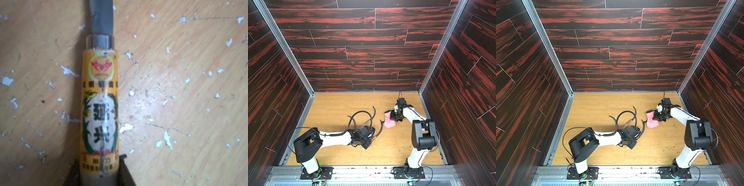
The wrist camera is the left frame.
Question: Which is nearer to the camera, would you say: the point at (15, 127) or the point at (147, 48)? Tell me briefly.
Answer: The nearer one is the point at (15, 127).

Question: Where along the depth axis is the labelled sickle at (99, 111), counting from the camera? Tell me briefly.
Answer: Depth: 79 mm.

Question: Give me the depth of the point at (165, 149). Tell me briefly.
Answer: It's 119 mm away.

Question: Between the labelled sickle at (99, 111) and the point at (165, 149), how far is it? Tell me briefly.
Answer: Roughly 64 mm.

Question: Looking at this photo, what's the depth of the point at (83, 45)? Tell me briefly.
Answer: Around 92 mm.

Question: How far is the point at (12, 10) from where the picture was taken? Tell me briefly.
Answer: About 76 mm.

Question: Camera-to-point at (15, 182) range? Tell me briefly.
Answer: The depth is 85 mm.

Question: How far does the point at (98, 181) sit from the point at (147, 48)? Tell me briefly.
Answer: Close to 83 mm.

